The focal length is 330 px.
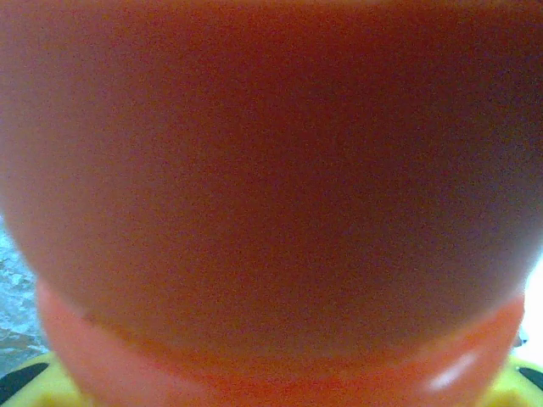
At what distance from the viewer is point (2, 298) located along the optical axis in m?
0.249

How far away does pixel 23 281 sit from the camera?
0.264m

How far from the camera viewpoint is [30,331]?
9.26 inches
